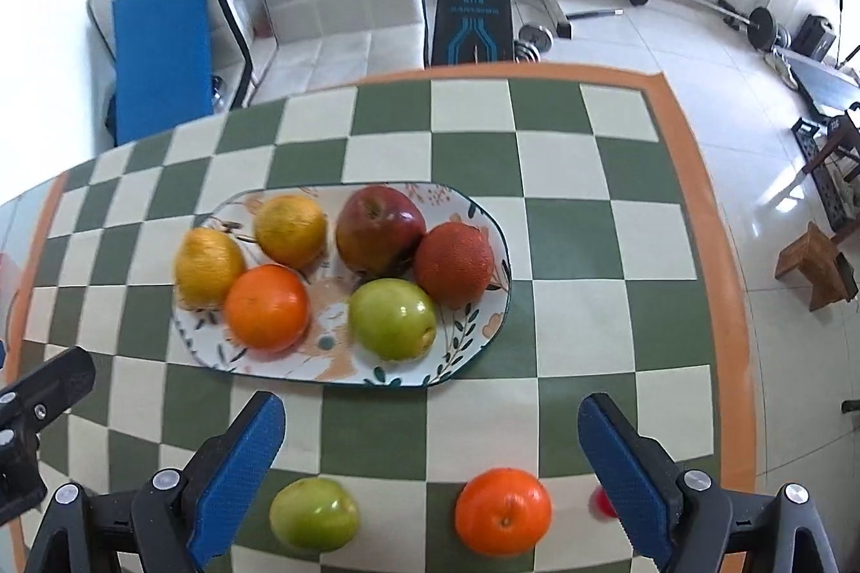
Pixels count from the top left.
> A puck slides from the oval floral plate near x=278, y=365 horizontally toward the left border of the image. Will it go over the image's central vertical line?
no
> I want a half-size crop that excludes the part of the oval floral plate near x=278, y=365. Which half do I discard, left or right?
left
